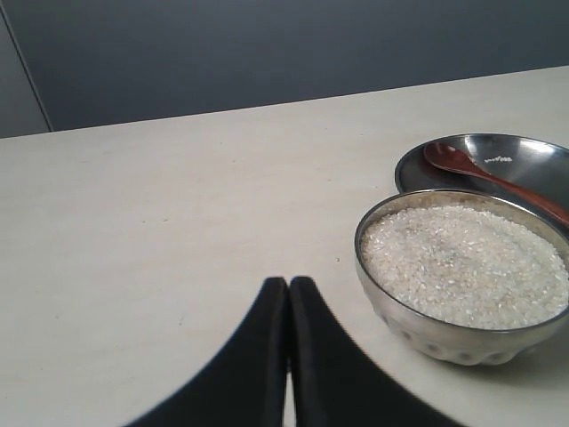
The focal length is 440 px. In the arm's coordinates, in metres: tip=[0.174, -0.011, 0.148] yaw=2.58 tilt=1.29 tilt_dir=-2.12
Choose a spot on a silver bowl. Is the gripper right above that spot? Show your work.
Silver bowl: pixel (445, 342)
Where the gripper would land: below the image
Offset right in the image ≈ 0.085 m
Offset up in the image ≈ 0.071 m
Image right, in the arm's axes = (cos(yaw), sin(yaw)) = (cos(2.58), sin(2.58)) = (-0.846, 0.533)
Image up, in the arm's axes = (-sin(yaw), cos(yaw)) = (-0.533, -0.846)
Move = offset right × image right + offset up × image up = 0.085 × (-0.846, 0.533) + 0.071 × (-0.533, -0.846) = (-0.110, -0.015) m
New position = tip + move = (0.174, -0.011) + (-0.110, -0.015) = (0.064, -0.026) m
Distance to move = √((-0.110)² + (-0.015)²) = 0.111 m
Lined up (within 0.02 m)? 0.111 ≥ 0.02, so no
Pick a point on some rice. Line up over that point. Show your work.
Rice: pixel (465, 266)
Where the gripper would land: below the image
Offset right in the image ≈ 0.113 m
Offset up in the image ≈ 0.124 m
Image right, in the arm's axes = (cos(yaw), sin(yaw)) = (cos(2.58), sin(2.58)) = (-0.846, 0.533)
Image up, in the arm's axes = (-sin(yaw), cos(yaw)) = (-0.533, -0.846)
Move = offset right × image right + offset up × image up = 0.113 × (-0.846, 0.533) + 0.124 × (-0.533, -0.846) = (-0.162, -0.045) m
New position = tip + move = (0.174, -0.011) + (-0.162, -0.045) = (0.012, -0.056) m
Distance to move = √((-0.162)² + (-0.045)²) = 0.168 m
Lined up already (within 0.02 m)? 0.168 ≥ 0.02, so no
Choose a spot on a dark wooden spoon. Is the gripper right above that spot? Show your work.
Dark wooden spoon: pixel (441, 155)
Where the gripper would land: below the image
Offset right in the image ≈ 0.172 m
Offset up in the image ≈ 0.348 m
Image right, in the arm's axes = (cos(yaw), sin(yaw)) = (cos(2.58), sin(2.58)) = (-0.846, 0.533)
Image up, in the arm's axes = (-sin(yaw), cos(yaw)) = (-0.533, -0.846)
Move = offset right × image right + offset up × image up = 0.172 × (-0.846, 0.533) + 0.348 × (-0.533, -0.846) = (-0.331, -0.203) m
New position = tip + move = (0.174, -0.011) + (-0.331, -0.203) = (-0.157, -0.214) m
Distance to move = √((-0.331)² + (-0.203)²) = 0.388 m
Lined up (within 0.02 m)? 0.388 ≥ 0.02, so no
